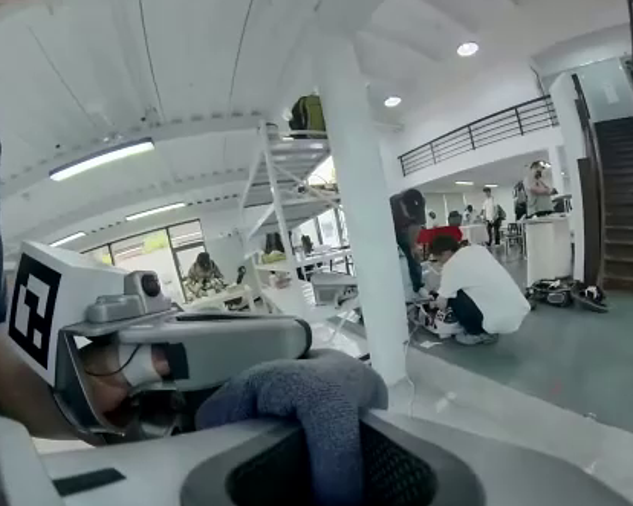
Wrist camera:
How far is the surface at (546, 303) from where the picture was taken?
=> 1.4 meters
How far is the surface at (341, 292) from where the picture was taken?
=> 1.9 meters
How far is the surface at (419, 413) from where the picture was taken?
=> 1.1 meters
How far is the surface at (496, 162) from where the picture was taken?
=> 5.1 meters
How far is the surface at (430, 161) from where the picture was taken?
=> 7.0 meters
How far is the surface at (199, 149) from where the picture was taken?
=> 3.3 meters
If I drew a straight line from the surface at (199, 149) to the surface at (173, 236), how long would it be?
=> 2.8 meters
